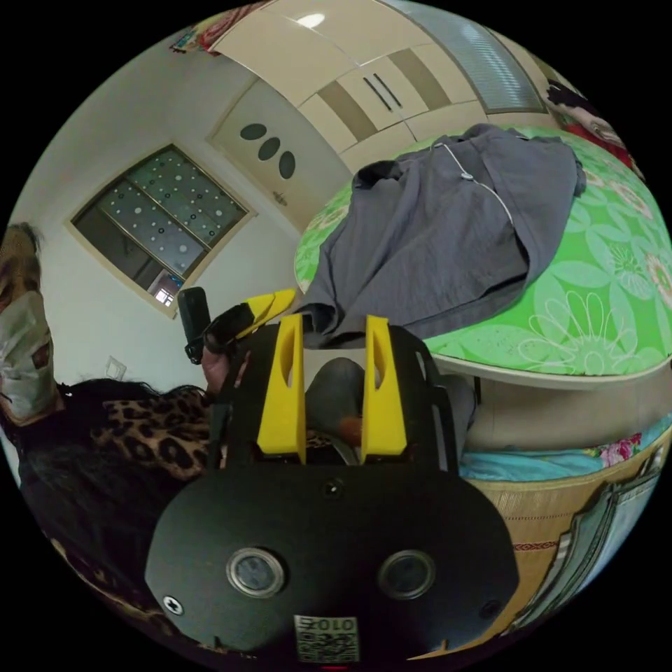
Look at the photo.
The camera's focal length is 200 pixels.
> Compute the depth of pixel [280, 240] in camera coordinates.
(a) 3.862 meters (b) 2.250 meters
b
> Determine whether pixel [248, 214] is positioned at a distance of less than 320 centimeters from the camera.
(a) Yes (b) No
a
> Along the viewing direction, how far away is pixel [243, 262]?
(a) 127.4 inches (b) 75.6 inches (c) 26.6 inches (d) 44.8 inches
b
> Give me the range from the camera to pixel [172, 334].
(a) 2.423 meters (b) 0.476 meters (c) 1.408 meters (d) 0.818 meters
c
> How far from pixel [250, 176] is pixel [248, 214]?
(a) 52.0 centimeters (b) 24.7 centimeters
a
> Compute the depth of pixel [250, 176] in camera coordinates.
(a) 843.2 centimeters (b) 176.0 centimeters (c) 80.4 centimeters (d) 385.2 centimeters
b
